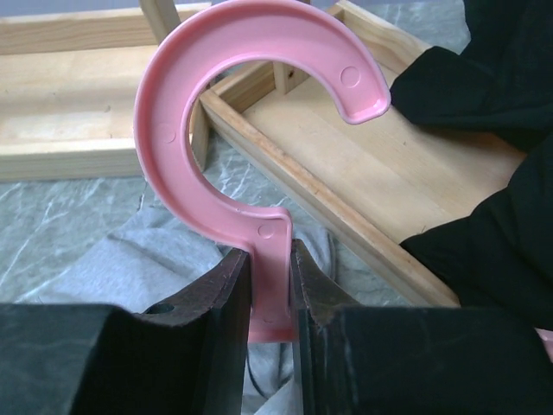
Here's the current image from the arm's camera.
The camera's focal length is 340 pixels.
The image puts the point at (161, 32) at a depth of 33.7 cm.
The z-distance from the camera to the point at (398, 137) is 39.0 cm.
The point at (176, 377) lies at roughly 5.4 cm from the camera.
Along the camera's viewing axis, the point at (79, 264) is 34.4 cm out.
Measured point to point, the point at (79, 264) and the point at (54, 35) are 35.0 cm apart.
